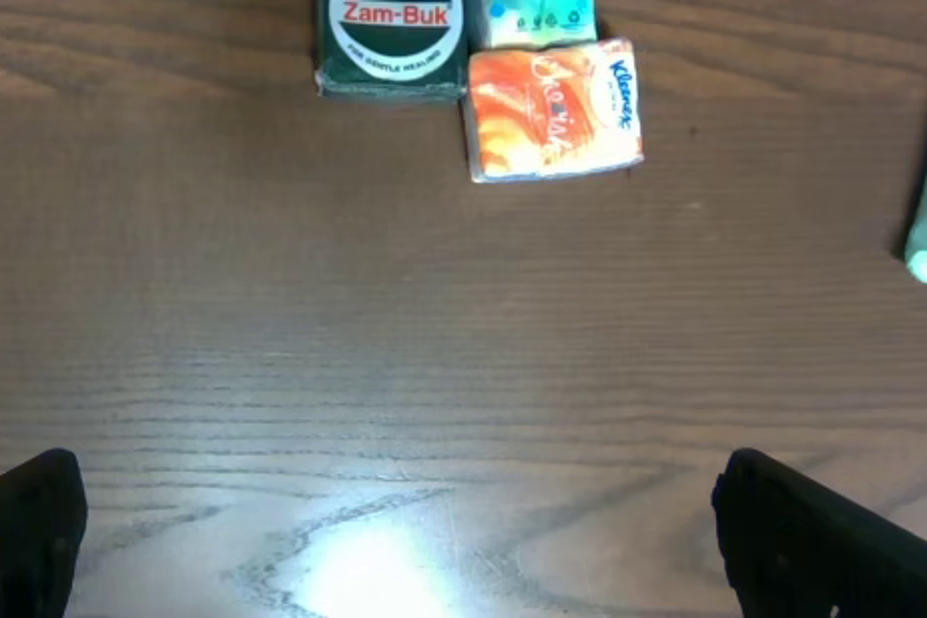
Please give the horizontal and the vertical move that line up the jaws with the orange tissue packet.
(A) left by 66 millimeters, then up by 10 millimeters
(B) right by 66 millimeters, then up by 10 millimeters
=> B
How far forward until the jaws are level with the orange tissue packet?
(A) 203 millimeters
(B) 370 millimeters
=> A
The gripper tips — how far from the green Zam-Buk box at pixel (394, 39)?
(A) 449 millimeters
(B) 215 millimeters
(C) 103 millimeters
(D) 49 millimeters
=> B
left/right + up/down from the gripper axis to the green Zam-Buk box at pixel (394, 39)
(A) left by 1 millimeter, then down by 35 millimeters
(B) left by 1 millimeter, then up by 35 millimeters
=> B
